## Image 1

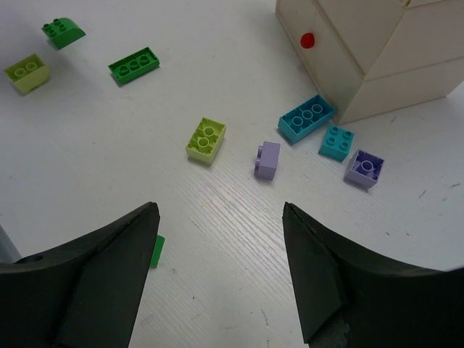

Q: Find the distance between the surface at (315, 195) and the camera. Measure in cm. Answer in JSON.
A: {"estimate_cm": 32.8}
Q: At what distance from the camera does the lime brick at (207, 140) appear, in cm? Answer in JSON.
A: {"estimate_cm": 33.3}
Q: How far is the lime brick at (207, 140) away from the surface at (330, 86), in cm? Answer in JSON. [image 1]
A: {"estimate_cm": 17.1}
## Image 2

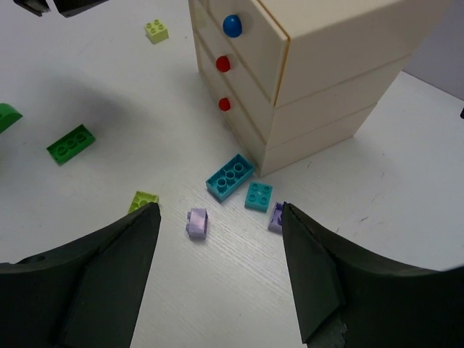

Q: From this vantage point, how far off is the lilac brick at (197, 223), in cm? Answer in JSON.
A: {"estimate_cm": 35.5}
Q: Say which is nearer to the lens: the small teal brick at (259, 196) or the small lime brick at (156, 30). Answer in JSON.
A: {"estimate": "small teal brick"}
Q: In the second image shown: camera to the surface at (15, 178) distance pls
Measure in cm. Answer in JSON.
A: {"estimate_cm": 41.3}
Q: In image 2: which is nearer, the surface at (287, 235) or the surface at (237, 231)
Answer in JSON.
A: {"estimate": "surface at (287, 235)"}
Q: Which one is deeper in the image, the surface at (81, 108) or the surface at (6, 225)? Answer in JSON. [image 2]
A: {"estimate": "surface at (81, 108)"}
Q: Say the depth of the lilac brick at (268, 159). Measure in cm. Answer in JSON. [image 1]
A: {"estimate_cm": 31.2}
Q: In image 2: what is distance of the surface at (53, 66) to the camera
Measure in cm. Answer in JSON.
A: {"estimate_cm": 50.4}
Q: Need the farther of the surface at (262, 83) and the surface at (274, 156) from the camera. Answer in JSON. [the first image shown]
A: {"estimate": "surface at (262, 83)"}
